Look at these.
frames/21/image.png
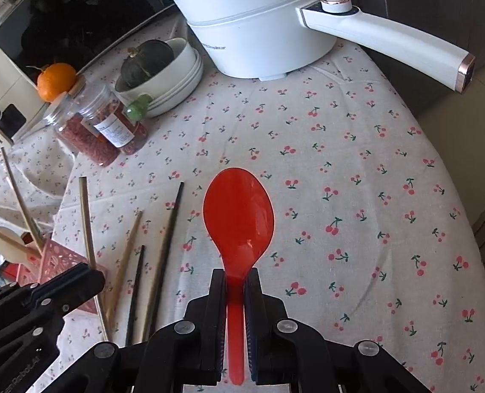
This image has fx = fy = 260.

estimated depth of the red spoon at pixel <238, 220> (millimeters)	125
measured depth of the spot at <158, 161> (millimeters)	363
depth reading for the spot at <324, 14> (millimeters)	231
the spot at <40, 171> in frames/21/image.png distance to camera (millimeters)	548
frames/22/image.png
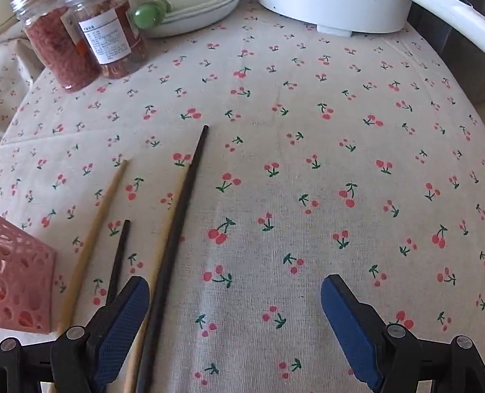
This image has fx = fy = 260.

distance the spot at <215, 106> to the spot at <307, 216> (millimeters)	118
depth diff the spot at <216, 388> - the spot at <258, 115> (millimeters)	-86
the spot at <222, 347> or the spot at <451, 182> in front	spot at <222, 347>
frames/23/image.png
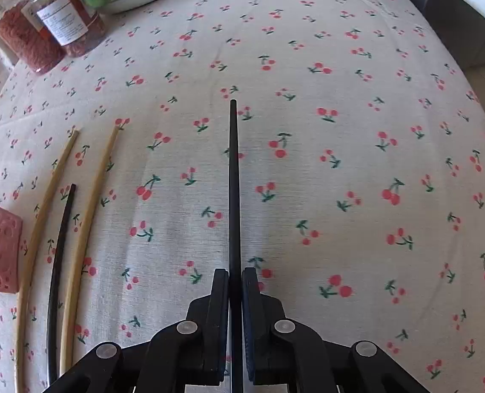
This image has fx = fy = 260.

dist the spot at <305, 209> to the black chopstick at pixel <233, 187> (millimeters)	41
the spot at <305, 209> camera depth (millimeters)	140
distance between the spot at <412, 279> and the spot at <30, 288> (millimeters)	258
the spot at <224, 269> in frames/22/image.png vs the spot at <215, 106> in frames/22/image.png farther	spot at <215, 106> in frames/22/image.png
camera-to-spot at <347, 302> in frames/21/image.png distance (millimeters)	187
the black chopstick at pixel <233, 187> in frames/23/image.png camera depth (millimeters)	144
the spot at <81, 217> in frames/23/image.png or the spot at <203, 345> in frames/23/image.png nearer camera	spot at <203, 345> in frames/23/image.png
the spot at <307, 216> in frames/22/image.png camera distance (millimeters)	158
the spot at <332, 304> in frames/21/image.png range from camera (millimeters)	192
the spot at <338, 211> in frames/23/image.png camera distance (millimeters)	138
